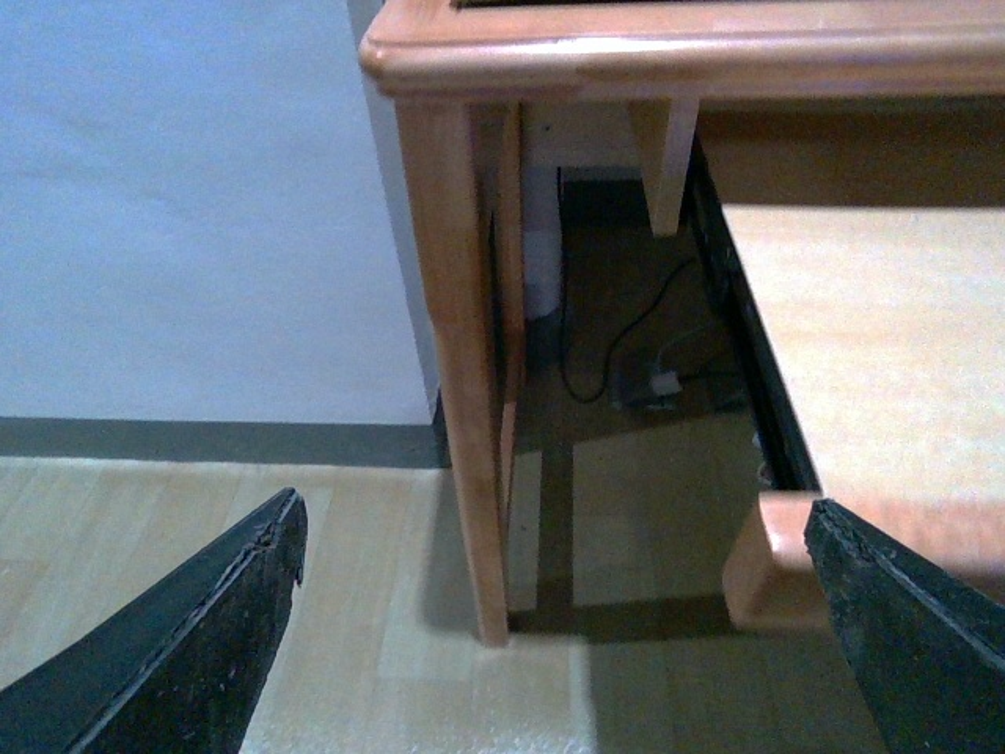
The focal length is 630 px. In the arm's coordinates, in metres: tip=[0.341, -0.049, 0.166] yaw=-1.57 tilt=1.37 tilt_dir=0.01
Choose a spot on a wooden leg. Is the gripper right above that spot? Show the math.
Wooden leg: pixel (437, 129)
Spot straight below the gripper: (544, 710)
Error right in the image ≈ -0.041 m
Error up in the image ≈ 0.250 m
Image right, in the arm's axes = (cos(yaw), sin(yaw)) = (cos(-1.57), sin(-1.57)) = (0.001, -1.000)
Image up, in the arm's axes = (-sin(yaw), cos(yaw)) = (1.000, 0.001)
Move = error right × image right + error up × image up = -0.041 × (0.001, -1.000) + 0.250 × (1.000, 0.001) = (0.250, 0.041) m
New position = tip + move = (0.341, -0.049) + (0.250, 0.041) = (0.591, -0.008) m
Distance to move = √(0.250² + 0.041²) = 0.253 m
Lined up (within 0.02 m)? 0.253 ≥ 0.02, so no
